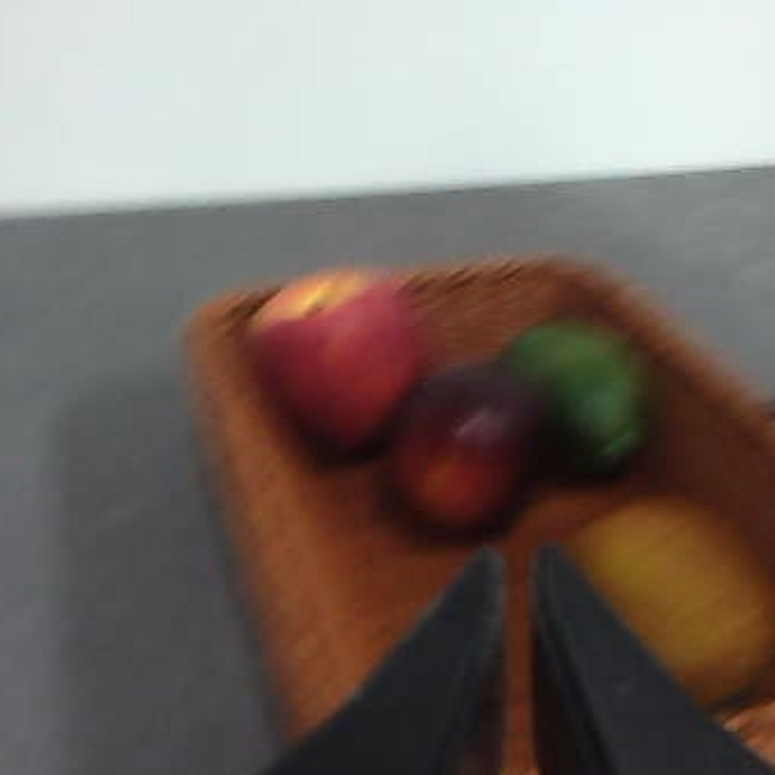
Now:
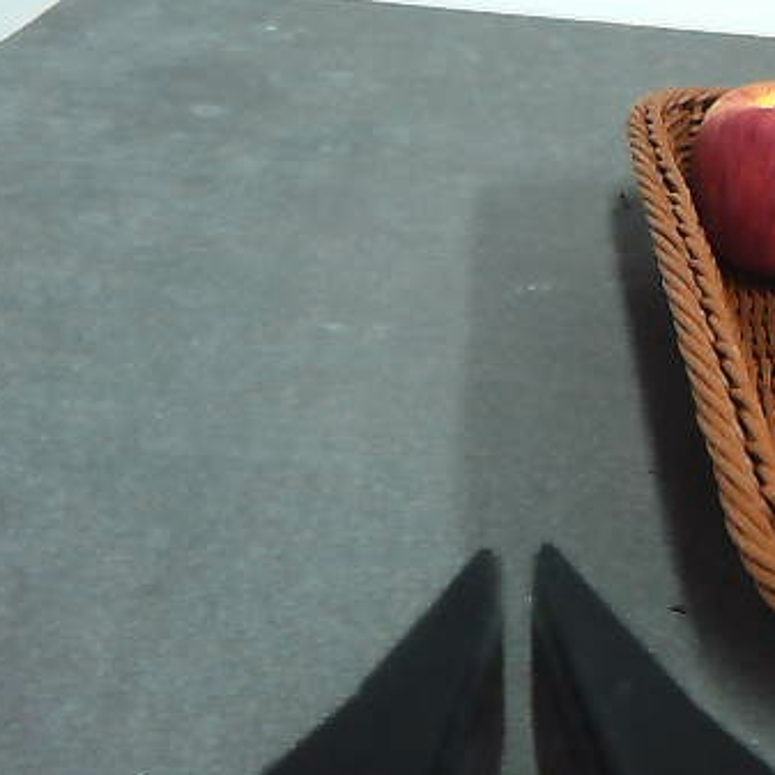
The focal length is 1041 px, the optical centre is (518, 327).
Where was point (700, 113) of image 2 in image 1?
[249, 319]
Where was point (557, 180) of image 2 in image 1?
[136, 389]
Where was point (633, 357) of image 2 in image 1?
[231, 564]
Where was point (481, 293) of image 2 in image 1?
[67, 533]
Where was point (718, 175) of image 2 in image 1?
[273, 381]
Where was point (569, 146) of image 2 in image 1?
[144, 349]
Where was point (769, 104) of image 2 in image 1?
[304, 311]
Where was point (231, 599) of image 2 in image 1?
out of view
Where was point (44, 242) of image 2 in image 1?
out of view
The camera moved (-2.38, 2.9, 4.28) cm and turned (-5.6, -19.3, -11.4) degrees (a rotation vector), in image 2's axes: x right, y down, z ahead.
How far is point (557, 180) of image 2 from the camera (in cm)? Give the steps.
In image 1: (136, 389)
Lens distortion: small
Without the rotation = (136, 389) rotated by (5.6, 19.3, 11.4) degrees = (506, 248)
Shift in y = 248 - 180 = 68 px
Pixels from centre = 248 - 327 = -79 px
Depth = (focal length × move down - pixels from centre × move ahead) / shift = (1041 × 2.9 - (-79) × 4.28) / 68 = (3018.9 - (-338.12)) / 68 = 3357.02 / 68 = 49.4 cm
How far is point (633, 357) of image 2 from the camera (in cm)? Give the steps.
In image 1: (231, 564)
Lens distortion: small
Without the rotation = (231, 564) rotated by (5.6, 19.3, 11.4) degrees = (560, 428)
Shift in x = 560 - 633 = -73 px
Pixels from centre = 560 - 518 = 42 px
Depth = (focal length × move right - pixels from centre × move ahead) / shift = (1041 × (-2.38) - 42 × 4.28) / (-73) = (-2477.58 - 179.76) / (-73) = -2657.34 / (-73) = 36.4 cm
